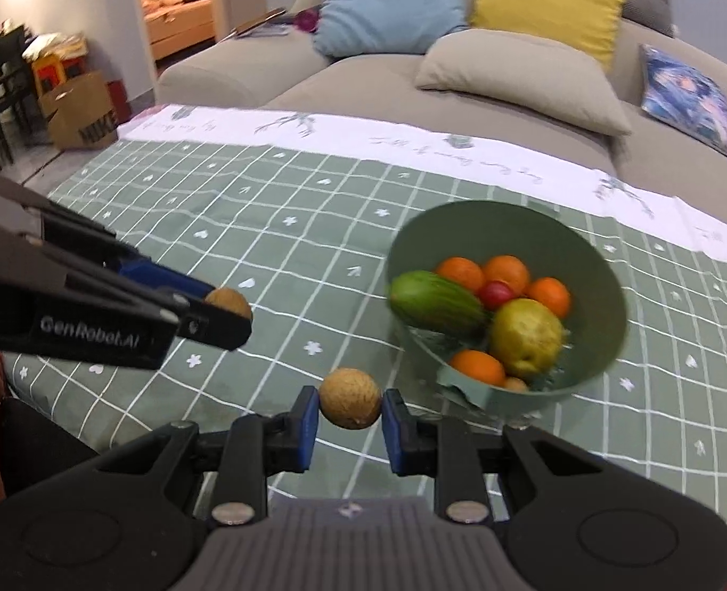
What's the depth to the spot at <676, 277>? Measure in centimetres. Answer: 40.1 cm.
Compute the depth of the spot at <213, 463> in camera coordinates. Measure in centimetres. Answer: 8.5 cm.
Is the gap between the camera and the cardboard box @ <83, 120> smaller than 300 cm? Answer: Yes.
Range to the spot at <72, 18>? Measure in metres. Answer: 1.467 m.
